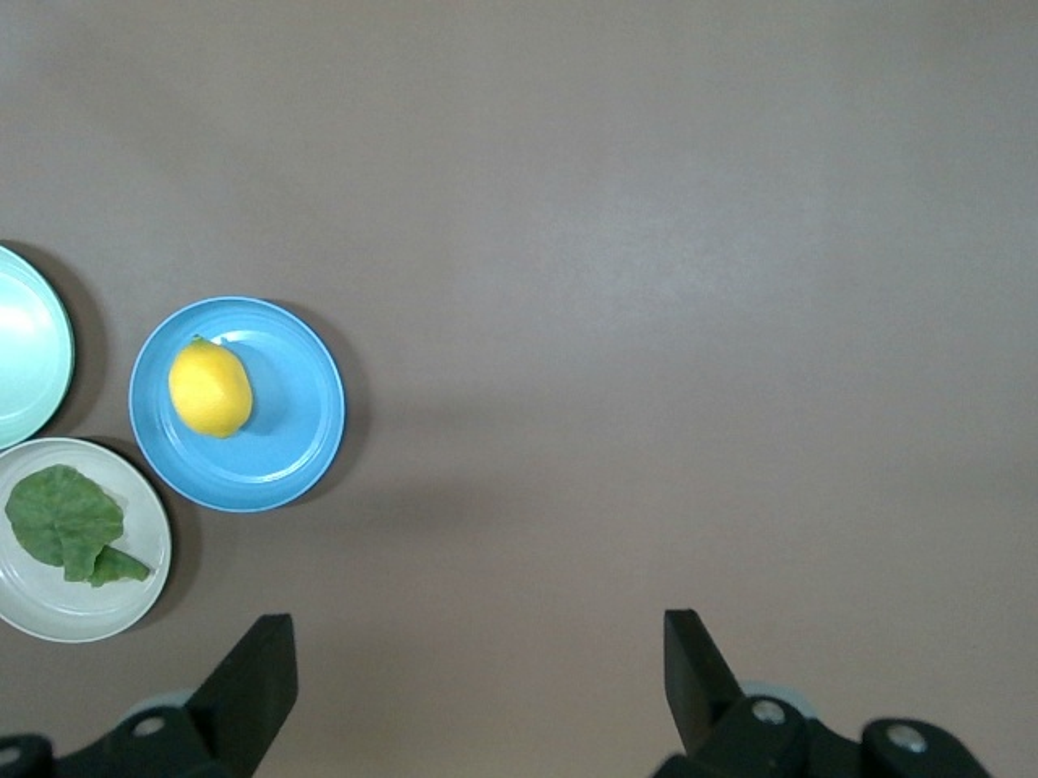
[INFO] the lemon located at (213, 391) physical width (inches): 3
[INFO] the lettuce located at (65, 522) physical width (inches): 3
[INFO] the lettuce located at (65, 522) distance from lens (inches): 23
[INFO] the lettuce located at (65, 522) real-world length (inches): 5
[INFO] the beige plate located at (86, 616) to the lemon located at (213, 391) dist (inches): 11
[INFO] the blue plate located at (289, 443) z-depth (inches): 23
